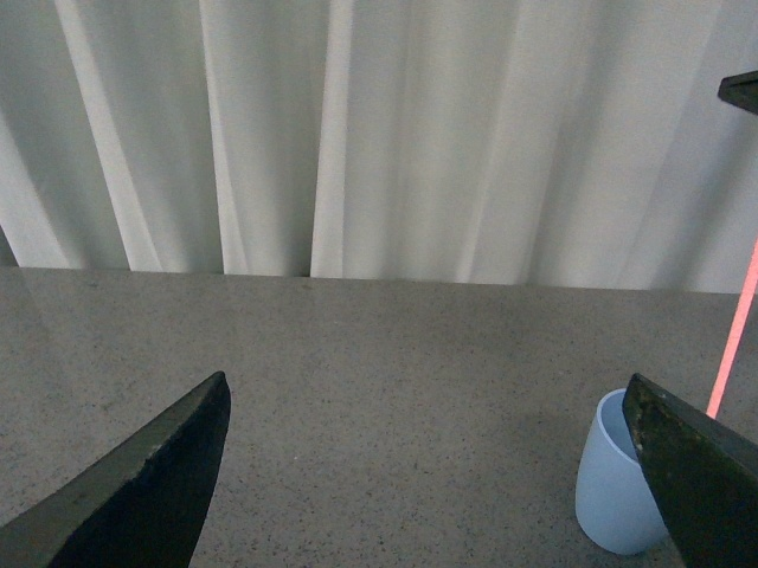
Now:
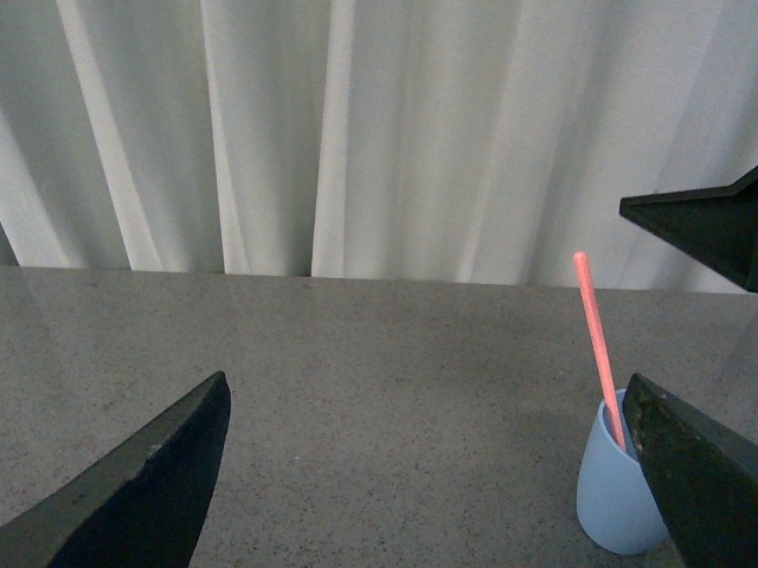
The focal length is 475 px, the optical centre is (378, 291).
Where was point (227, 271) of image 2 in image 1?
[227, 272]
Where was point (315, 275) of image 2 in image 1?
[314, 275]
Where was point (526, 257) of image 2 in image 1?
[525, 257]
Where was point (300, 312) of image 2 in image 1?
[299, 313]
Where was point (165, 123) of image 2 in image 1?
[164, 124]
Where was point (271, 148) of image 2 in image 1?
[270, 149]
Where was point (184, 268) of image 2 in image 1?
[183, 268]
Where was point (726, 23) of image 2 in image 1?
[724, 23]
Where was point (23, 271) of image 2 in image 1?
[22, 272]
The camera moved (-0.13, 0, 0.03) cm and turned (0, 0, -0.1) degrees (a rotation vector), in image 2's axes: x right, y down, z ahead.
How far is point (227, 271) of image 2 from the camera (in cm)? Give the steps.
In image 1: (227, 272)
Lens distortion: small
Corrected for the turn = (227, 272) rotated by (0, 0, 0.1) degrees = (227, 272)
Parallax in y = 272 - 271 = 1 px, too small to triangulate
Depth ~ 66.2 cm
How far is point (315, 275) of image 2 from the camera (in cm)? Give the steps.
In image 1: (314, 275)
Lens distortion: small
Corrected for the turn = (314, 275) rotated by (0, 0, 0.1) degrees = (314, 275)
Parallax in x = 314 - 315 = -1 px, too small to triangulate
Depth ~ 66.1 cm
